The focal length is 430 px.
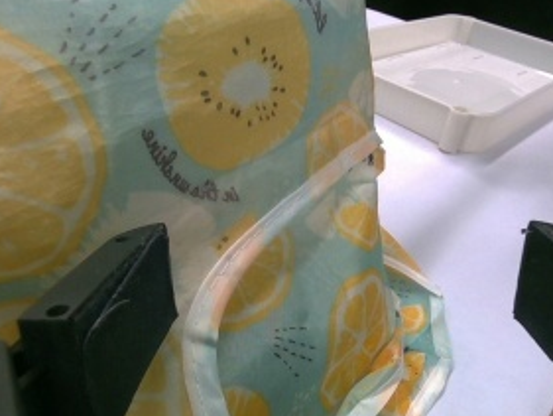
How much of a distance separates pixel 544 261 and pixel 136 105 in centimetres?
9.4

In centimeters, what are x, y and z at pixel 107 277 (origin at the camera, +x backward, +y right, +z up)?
(-6.6, -2.6, -1.1)

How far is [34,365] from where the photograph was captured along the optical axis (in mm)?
57

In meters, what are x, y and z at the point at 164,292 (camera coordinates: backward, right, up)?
(-0.085, -0.022, -0.017)

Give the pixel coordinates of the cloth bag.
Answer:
(231,277)

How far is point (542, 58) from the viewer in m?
0.533

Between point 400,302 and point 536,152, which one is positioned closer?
point 400,302

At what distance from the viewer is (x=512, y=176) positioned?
335 millimetres

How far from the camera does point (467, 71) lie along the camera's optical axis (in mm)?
516

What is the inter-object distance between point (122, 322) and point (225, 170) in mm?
64

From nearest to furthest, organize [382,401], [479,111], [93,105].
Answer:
1. [93,105]
2. [382,401]
3. [479,111]

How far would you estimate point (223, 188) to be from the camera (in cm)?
12.4

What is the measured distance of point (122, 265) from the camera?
71 mm

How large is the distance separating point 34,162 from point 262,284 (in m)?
0.071

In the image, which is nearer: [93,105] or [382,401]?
[93,105]

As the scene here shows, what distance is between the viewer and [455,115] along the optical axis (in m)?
0.335

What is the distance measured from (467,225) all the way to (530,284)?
0.691 ft

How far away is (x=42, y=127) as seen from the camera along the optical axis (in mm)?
92
